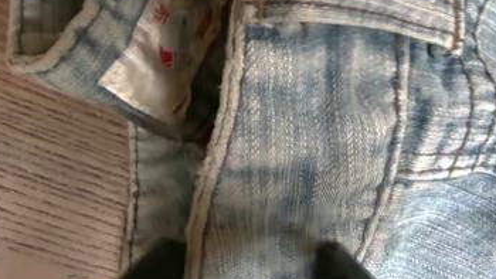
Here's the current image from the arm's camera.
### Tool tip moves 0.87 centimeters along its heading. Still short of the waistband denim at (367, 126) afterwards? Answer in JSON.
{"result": true}

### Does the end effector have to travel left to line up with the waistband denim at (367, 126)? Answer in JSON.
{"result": false}

